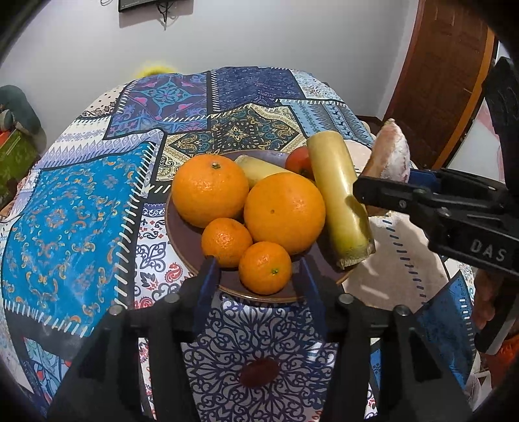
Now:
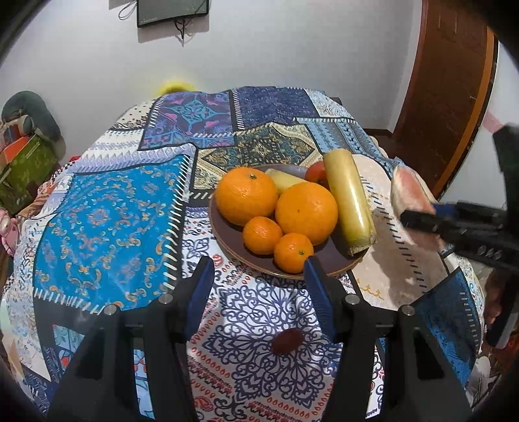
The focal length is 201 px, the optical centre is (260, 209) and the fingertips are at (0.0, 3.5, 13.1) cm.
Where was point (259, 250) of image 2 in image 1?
[221, 263]
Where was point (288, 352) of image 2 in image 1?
[261, 384]
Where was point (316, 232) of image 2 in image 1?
[295, 239]
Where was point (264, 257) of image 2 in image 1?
[228, 270]
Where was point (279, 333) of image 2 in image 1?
[249, 362]
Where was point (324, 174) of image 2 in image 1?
[308, 162]
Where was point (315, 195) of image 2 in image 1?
[295, 191]
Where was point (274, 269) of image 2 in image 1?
[240, 289]
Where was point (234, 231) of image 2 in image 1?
[194, 235]
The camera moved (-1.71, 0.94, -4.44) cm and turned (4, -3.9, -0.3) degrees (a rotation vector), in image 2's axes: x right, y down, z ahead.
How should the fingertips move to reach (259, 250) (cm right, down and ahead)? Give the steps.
Same point in image 1: (221, 263)
Lens distortion: small
Corrected for the turn = (221, 263) rotated by (-4, 3.9, 0.3) degrees = (234, 278)
Disparity in y = 278 - 250 = 28 px
Pixels from centre = 278 - 209 = 69 px
Depth = (focal length · move down - pixels from centre · move ahead) / disparity = (201 · 0.94 - 69 · (-4.44)) / 28 = (188.94 - (-306.36)) / 28 = 495.3 / 28 = 17.7 cm
Right of the camera = (x - centre x) · depth / focal length = (259 - 260) · 17.7 / 201 = -0.1 cm
Down from the camera = (y - centre y) · depth / focal length = (250 - 209) · 17.7 / 201 = 3.6 cm
From the fingertips = (right, down, depth) - fingertips = (-0.1, 3.6, 17.7) - (0.0, 3.5, 13.1) = (-0.1, 0.1, 4.6) cm
Would the fingertips close on that exact spot? no
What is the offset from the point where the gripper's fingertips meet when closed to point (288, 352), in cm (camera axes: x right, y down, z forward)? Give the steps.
Same point in image 1: (261, 384)
Lens distortion: too large to triangulate
Depth by eye ≈ 13.2 cm
Right of the camera ≈ 2.3 cm
Down from the camera ≈ 11.7 cm
From the fingertips = (right, down, depth) - fingertips = (2.3, 11.7, 13.2) - (0.0, 3.5, 13.1) = (2.3, 8.2, 0.1) cm
Would the fingertips close on that exact spot? no
